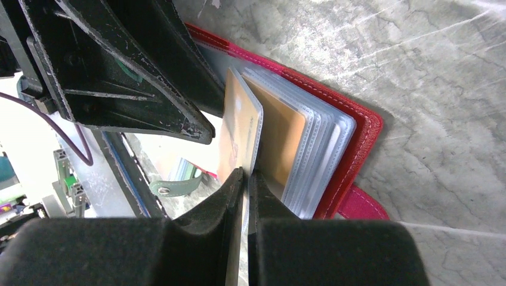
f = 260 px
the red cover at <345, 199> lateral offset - Right: 5.2 cm
